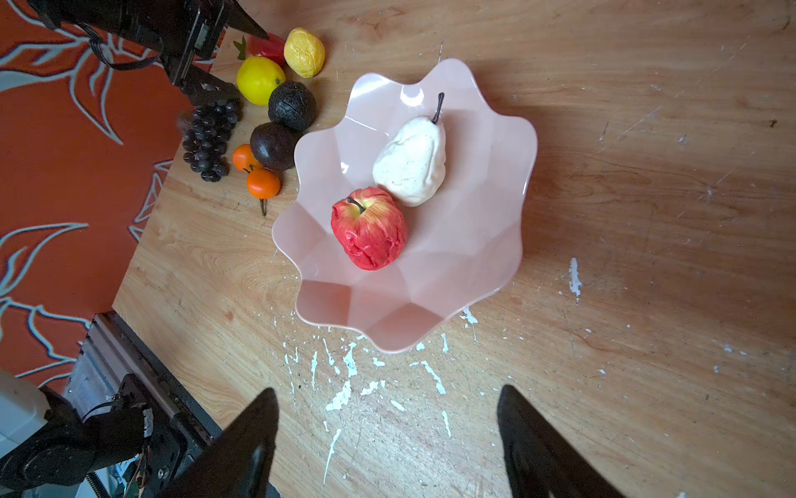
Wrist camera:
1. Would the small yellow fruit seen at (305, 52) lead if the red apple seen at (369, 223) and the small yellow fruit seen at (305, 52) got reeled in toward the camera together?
no
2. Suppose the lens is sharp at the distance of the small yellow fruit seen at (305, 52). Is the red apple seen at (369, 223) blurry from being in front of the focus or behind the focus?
in front of the focus
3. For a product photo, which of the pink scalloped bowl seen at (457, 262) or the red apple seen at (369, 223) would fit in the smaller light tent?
the red apple
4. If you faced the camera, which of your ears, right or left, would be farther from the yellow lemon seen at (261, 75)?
left
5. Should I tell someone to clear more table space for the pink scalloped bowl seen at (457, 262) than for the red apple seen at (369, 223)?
yes
